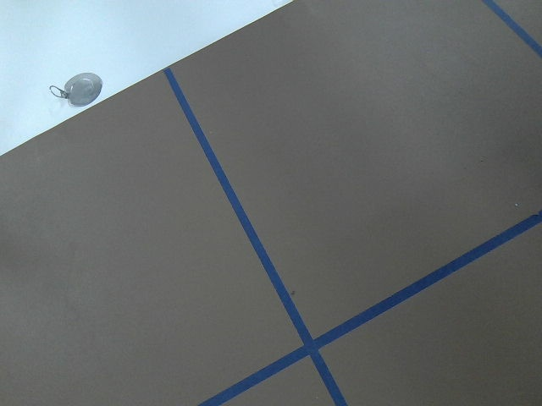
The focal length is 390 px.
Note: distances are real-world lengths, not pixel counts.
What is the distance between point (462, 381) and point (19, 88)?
30.76 inches

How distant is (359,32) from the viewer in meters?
0.51

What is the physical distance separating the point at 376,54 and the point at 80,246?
1.408 feet

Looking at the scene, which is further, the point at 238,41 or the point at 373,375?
the point at 238,41

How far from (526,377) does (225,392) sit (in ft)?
0.93

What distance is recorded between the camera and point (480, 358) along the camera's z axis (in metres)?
0.37

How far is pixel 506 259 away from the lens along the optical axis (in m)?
0.39

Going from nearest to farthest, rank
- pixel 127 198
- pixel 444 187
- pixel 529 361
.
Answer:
pixel 529 361
pixel 444 187
pixel 127 198

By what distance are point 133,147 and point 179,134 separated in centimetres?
6.1

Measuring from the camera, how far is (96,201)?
0.48 metres

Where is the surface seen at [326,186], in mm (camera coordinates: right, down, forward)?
(63, -21, 445)

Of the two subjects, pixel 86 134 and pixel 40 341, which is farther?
pixel 86 134

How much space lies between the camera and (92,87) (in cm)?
65.9

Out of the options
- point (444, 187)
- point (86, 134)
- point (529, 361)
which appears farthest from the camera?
point (86, 134)

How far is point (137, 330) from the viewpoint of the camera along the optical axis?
42.3 centimetres

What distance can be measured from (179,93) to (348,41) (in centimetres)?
22.8

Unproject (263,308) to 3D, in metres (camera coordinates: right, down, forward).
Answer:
(-0.008, 0.109, 0.412)

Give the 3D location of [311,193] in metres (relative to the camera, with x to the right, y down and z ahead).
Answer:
(0.046, -0.013, 0.445)

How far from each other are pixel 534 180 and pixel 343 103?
223 mm

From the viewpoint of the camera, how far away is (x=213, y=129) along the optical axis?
1.607 feet

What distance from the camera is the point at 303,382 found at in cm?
38.4

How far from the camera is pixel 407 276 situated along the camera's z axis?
402mm

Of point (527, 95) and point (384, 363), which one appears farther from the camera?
point (527, 95)
